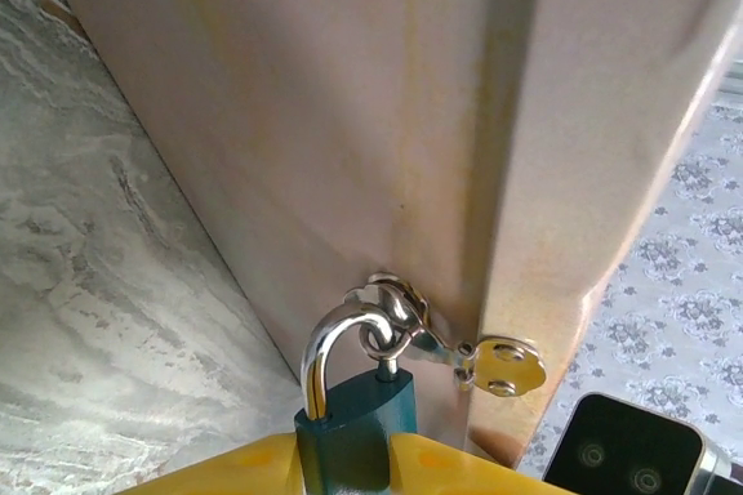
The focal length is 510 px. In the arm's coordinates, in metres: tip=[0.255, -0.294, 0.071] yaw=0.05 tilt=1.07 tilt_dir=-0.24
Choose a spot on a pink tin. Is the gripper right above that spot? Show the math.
Pink tin: pixel (343, 115)
Spot straight below the gripper: (343, 461)
Gap right in the image ≈ 0.022 m
Gap up in the image ≈ 0.055 m
Image right, in the arm's axes = (cos(yaw), sin(yaw)) = (cos(0.05), sin(0.05)) = (0.999, 0.050)
Image up, in the arm's axes = (-sin(yaw), cos(yaw)) = (-0.050, 0.999)
Move = gap right × image right + gap up × image up = 0.022 × (0.999, 0.050) + 0.055 × (-0.050, 0.999) = (0.019, 0.056) m
Goal = tip + move = (0.255, -0.294) + (0.019, 0.056) = (0.274, -0.238) m
Distance to move = √(0.019² + 0.056²) = 0.059 m
Lined up (within 0.02 m)? 0.059 ≥ 0.02, so no
